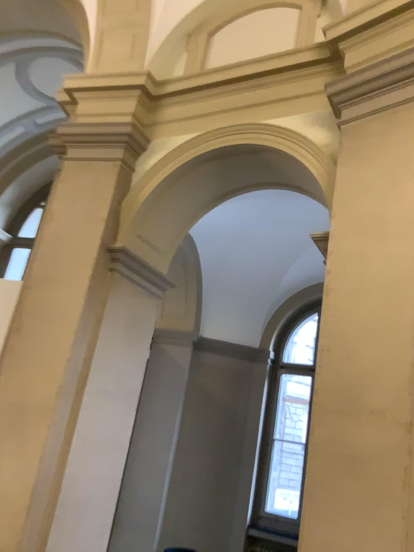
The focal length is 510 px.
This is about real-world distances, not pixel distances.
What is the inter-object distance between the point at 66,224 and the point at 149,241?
0.74 meters

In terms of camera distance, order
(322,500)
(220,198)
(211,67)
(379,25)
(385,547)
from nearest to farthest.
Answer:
(385,547) → (322,500) → (379,25) → (211,67) → (220,198)

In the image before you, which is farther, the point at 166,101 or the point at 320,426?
the point at 166,101

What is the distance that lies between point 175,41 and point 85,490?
3965mm

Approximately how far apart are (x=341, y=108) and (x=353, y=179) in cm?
56

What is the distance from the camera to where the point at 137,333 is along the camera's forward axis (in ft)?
14.6

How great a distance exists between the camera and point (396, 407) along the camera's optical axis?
2.45 meters

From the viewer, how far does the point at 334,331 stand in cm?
286

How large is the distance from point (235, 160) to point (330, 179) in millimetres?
1060

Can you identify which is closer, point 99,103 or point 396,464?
point 396,464

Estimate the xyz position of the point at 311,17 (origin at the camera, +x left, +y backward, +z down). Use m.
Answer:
(-0.83, -4.08, -2.06)

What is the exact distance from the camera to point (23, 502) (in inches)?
134

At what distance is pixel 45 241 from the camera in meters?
4.17

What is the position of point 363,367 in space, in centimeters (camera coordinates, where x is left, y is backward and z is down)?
(-81, -264, 47)

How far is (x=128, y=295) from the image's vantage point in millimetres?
4365

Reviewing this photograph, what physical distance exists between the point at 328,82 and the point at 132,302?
2.33 m

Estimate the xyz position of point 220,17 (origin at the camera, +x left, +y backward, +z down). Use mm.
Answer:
(-124, -4543, -2299)

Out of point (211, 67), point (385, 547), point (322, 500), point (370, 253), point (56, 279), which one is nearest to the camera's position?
point (385, 547)

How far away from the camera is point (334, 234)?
10.1 feet

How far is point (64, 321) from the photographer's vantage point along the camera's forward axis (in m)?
3.84

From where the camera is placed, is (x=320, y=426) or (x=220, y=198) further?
(x=220, y=198)

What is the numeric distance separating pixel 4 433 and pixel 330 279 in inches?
99.3

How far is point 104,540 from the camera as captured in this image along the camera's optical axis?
397cm
